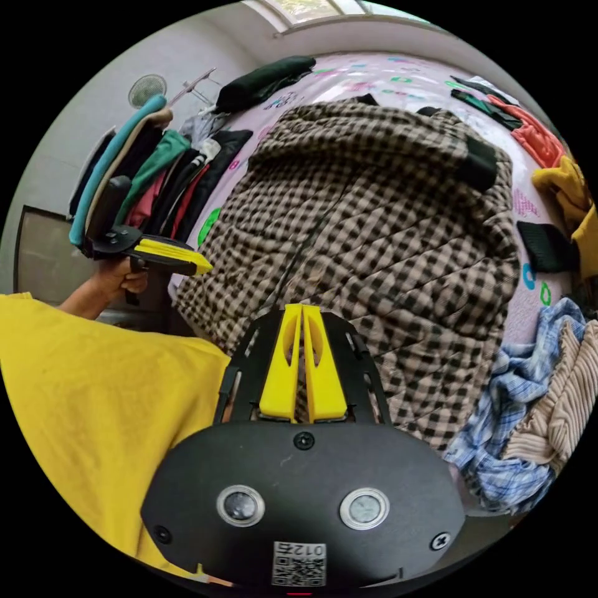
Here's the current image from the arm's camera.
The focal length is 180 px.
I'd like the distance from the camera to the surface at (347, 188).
23.9cm
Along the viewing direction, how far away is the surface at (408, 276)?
19.5cm
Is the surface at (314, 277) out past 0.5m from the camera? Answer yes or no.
no
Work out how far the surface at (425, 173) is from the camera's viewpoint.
17.1cm
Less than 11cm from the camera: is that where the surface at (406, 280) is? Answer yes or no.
no
